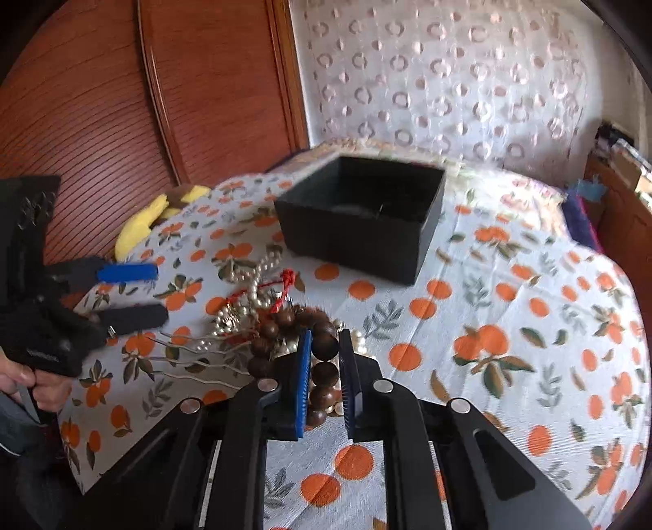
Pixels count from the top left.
Q1. Find the depth of point (380, 128). Use millimeters. Just the number.
A1. 1826

Q2. Given the open black box and point (511, 131), return the one closer to the camera.
A2. open black box

Q3. Does the camera see point (200, 116) from a shorter distance than point (130, 396)? Reply YES or NO.
A3. NO

